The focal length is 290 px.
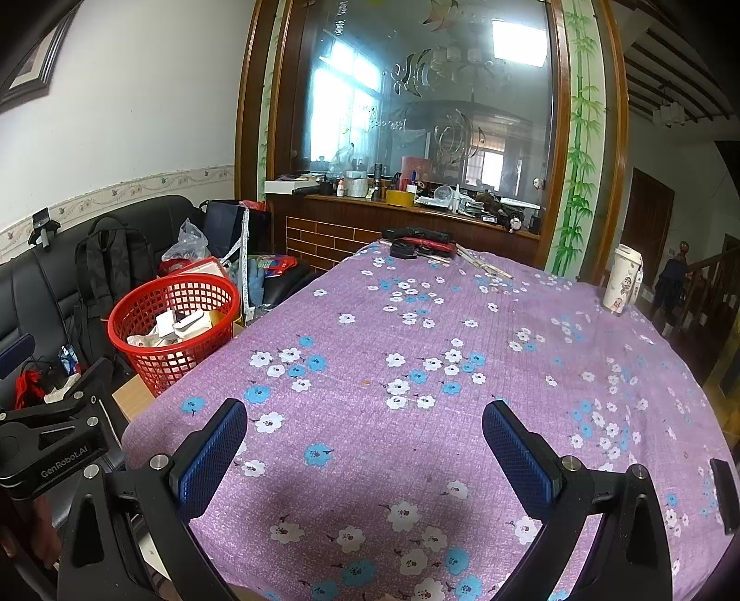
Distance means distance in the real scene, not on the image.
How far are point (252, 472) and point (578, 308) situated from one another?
2.403 ft

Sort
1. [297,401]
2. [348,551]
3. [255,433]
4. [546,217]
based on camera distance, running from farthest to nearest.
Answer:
[546,217] > [297,401] > [255,433] > [348,551]

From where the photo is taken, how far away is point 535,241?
2.843 ft

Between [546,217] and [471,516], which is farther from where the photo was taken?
[546,217]

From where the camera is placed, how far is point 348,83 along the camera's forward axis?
3.278ft

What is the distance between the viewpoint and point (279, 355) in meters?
0.324

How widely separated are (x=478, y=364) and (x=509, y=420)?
10.92 inches

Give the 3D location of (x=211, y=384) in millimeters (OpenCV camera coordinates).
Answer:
(-162, 69, 264)

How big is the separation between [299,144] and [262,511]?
1.532m

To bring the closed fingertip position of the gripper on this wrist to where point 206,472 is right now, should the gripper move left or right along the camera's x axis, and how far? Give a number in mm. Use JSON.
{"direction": "left", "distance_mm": 49}

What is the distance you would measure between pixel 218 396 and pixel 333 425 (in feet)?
0.396

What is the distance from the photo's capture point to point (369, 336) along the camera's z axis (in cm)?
38.3

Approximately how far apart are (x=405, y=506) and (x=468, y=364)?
211 mm

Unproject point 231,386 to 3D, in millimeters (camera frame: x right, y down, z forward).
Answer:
(-138, 70, 269)

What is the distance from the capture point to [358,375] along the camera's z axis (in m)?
0.313

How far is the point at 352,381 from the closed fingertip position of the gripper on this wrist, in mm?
178

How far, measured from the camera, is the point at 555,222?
2.676 feet

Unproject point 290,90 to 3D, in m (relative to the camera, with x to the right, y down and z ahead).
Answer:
(-0.372, -1.149, 1.042)

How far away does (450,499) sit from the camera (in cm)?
18.5

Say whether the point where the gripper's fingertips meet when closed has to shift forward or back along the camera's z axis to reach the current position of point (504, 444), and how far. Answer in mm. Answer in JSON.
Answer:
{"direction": "back", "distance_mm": 45}

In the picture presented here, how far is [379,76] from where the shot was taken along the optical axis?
3.030 ft

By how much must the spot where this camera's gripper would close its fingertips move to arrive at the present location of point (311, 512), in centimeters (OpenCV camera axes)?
(-3.9, 10.1, 3.8)

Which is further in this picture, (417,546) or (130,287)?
(130,287)

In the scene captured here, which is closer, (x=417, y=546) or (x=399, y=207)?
(x=417, y=546)

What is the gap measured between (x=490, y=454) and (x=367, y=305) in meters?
0.298

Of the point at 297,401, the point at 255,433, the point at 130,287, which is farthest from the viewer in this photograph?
the point at 130,287

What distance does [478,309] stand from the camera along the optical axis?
1.591ft
